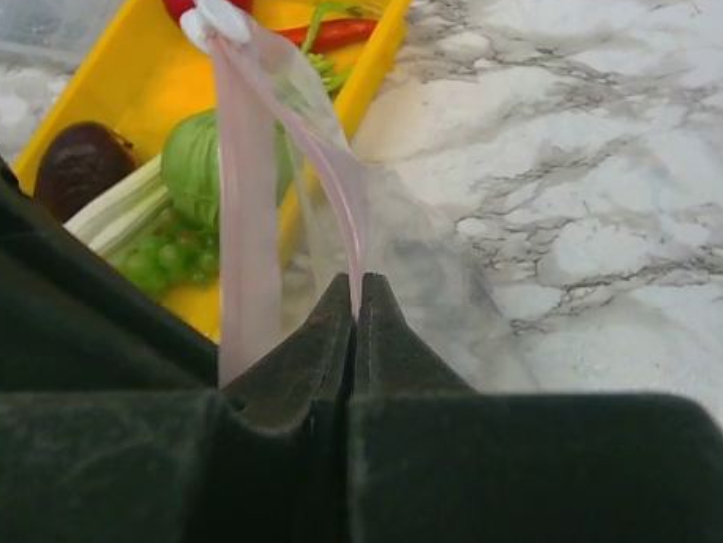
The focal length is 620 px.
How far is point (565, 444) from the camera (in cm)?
3.2
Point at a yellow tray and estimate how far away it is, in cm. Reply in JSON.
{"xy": [142, 79], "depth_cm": 57.7}
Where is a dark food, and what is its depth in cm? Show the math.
Location: (87, 158)
Opposite edges: (56, 138), (98, 195)
Apparent size = sqrt((98 - 56)^2 + (195 - 138)^2) = 71 px
Real size ≈ 5.7 cm
Depth = focal length * real size / apparent size = 620 * 5.7 / 71 = 49.8 cm
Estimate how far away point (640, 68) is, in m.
0.492
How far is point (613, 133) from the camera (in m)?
0.475
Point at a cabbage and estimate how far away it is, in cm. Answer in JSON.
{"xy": [191, 142], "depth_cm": 41.5}
